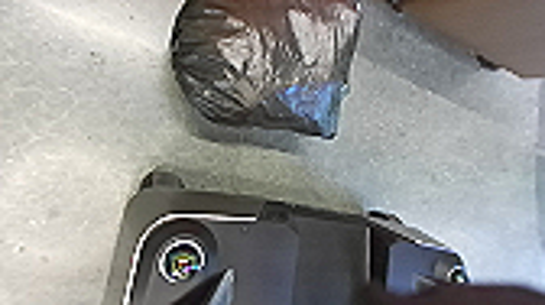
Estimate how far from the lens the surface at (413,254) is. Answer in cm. 56.4 cm.
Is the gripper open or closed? I can't tell for sure, because the gripper's jaws aren't clearly visible.
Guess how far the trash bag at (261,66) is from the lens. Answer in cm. 49.8 cm.
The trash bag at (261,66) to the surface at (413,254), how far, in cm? 45.3 cm.
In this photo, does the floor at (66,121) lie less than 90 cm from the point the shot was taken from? Yes.
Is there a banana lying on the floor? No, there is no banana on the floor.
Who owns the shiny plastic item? Can't tell from the photo.
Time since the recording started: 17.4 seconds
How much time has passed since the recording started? 17.4 seconds have passed since the recording started.
